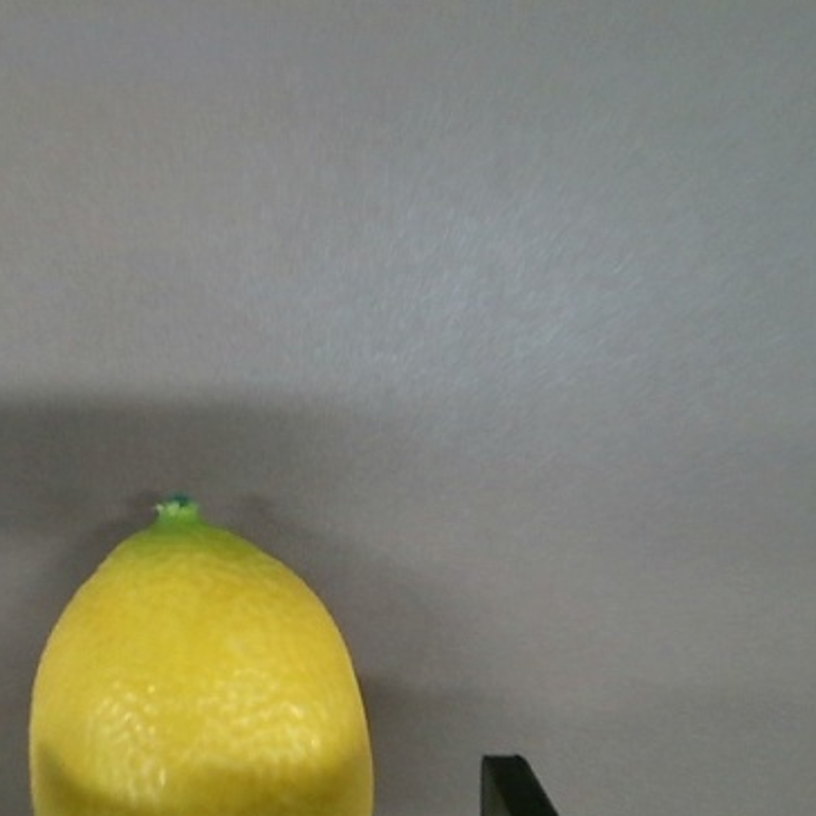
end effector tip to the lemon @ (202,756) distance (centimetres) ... 2.0
